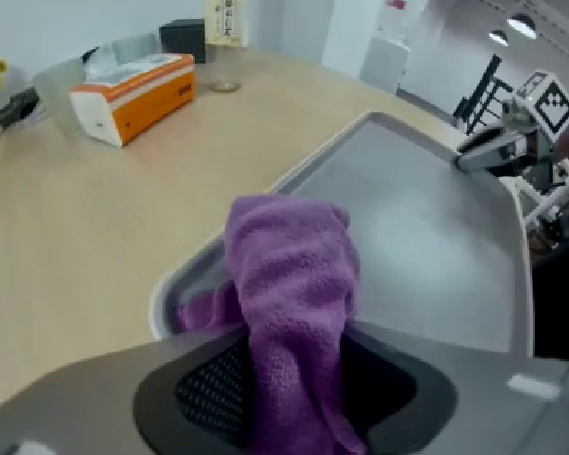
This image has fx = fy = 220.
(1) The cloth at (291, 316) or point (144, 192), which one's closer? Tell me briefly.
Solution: the cloth at (291, 316)
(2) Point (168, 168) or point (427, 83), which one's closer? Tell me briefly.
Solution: point (168, 168)
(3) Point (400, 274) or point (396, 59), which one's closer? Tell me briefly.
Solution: point (400, 274)
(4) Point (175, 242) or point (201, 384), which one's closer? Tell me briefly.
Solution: point (201, 384)
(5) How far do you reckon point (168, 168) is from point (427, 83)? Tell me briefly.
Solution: Best guess: 468.1cm.
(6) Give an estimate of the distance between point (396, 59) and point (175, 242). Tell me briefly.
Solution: Close to 169.9cm.
